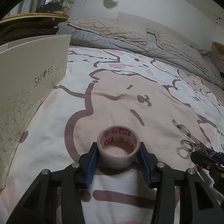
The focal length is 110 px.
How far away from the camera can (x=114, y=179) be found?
92mm

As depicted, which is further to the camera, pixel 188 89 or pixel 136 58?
pixel 136 58

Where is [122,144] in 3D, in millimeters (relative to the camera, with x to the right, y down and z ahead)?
(13, 40, 125)

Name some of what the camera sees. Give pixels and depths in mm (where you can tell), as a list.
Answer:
- scissors (185, 132): 155 mm
- grey duvet (170, 53): 731 mm
- white shoe box (23, 89)
- cartoon bedsheet (135, 96): 215 mm

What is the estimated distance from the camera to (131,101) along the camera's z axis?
0.20m

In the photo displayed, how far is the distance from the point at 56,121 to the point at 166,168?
14.1cm

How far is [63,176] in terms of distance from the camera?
61mm

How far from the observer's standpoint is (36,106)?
0.14 metres

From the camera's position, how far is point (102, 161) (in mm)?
103

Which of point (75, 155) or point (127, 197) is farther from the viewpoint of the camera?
point (75, 155)

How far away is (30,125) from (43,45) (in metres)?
0.12

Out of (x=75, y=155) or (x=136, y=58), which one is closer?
(x=75, y=155)

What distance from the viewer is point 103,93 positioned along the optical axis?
0.674 feet

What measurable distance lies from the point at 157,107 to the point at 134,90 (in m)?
0.07

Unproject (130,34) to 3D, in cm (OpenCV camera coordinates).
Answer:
(13.5, -63.2, 68.2)

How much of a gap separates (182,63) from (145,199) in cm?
104.8

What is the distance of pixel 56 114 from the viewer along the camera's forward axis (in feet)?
0.47

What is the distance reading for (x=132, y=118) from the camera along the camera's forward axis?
16.5 centimetres
